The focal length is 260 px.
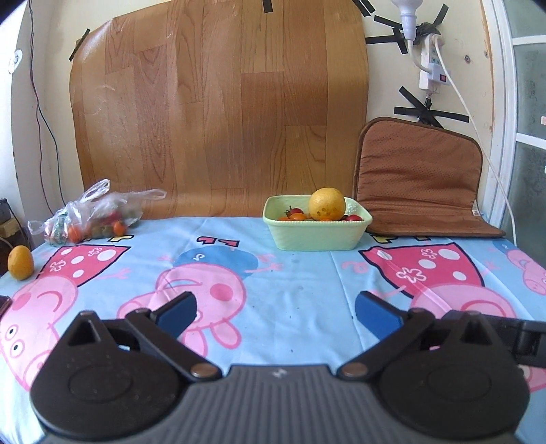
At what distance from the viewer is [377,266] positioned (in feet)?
1.128

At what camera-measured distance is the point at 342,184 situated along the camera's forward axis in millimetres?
580

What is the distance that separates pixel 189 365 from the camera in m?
0.061

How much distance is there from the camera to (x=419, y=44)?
401 mm

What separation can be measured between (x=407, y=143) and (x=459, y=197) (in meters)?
0.222

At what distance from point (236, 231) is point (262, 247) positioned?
88mm

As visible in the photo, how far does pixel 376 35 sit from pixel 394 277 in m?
0.532

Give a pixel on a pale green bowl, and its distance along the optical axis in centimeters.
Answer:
(317, 236), 38.2 centimeters

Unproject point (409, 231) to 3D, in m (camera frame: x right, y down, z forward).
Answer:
(0.244, -0.007, 0.435)

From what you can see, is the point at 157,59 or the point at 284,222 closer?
the point at 284,222

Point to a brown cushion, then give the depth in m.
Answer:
[420,184], 0.549 m

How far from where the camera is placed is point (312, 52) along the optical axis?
43.1cm

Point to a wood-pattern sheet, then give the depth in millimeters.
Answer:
(218, 102), 488 millimeters

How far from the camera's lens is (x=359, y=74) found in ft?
1.440

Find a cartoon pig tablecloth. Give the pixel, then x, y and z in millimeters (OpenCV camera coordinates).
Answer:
(273, 273), at (-8, 52, 345)

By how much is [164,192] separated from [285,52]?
422 mm

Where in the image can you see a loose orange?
(20, 262)

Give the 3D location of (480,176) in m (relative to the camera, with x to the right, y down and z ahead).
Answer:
(0.568, -0.166, 0.539)

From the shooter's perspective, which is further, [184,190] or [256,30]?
[184,190]

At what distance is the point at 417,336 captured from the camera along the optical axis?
2.87 inches

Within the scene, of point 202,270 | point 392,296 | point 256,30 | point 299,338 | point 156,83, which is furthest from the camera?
point 156,83

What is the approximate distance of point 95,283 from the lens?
12.11 inches
